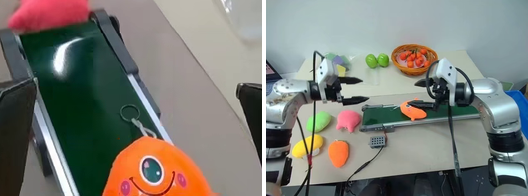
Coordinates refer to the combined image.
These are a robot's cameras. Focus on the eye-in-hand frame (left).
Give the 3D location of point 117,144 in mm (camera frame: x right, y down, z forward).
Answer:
(-11, 36, 262)

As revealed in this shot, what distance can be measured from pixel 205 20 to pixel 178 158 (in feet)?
0.940

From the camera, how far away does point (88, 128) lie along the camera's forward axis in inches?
10.46

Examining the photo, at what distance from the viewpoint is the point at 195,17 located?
1.530ft

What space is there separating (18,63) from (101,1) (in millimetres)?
204

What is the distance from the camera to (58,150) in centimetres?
25.0

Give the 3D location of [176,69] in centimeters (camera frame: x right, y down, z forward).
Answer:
(5.5, -3.6, 40.6)

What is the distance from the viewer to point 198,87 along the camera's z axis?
39.5 centimetres

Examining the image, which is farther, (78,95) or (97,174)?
(78,95)

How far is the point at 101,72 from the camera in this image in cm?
30.1

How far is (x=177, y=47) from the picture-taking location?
428 millimetres

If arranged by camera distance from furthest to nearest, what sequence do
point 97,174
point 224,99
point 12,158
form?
point 224,99, point 97,174, point 12,158

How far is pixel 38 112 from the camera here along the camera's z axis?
266 mm

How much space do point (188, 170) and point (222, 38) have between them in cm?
26.9

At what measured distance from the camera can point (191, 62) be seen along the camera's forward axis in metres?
0.417

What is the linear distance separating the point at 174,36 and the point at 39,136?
0.250 metres

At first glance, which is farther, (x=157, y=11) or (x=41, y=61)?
(x=157, y=11)

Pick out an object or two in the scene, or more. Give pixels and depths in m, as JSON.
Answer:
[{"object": "toy", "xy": [157, 184], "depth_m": 0.212}]
